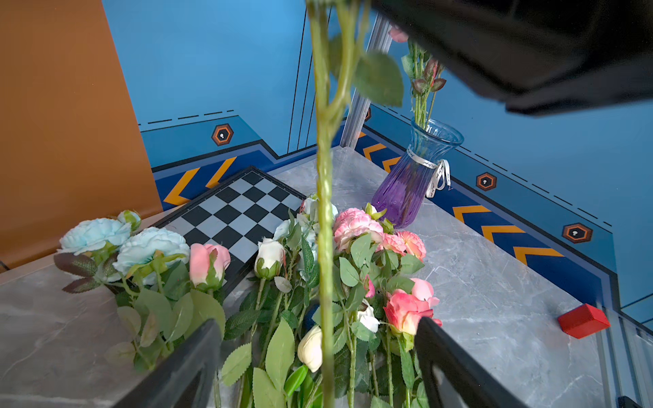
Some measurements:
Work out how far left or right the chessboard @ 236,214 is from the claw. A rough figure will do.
Left by 6 in

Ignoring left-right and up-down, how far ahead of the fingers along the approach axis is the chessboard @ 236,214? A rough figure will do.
12 in

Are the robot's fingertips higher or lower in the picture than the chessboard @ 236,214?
Lower

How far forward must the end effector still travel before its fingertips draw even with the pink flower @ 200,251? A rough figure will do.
7 in

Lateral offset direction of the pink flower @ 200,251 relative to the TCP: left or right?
Left

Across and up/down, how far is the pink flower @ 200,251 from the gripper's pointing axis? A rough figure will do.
Left by 6 in / down by 4 in

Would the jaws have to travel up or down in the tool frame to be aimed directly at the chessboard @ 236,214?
Down

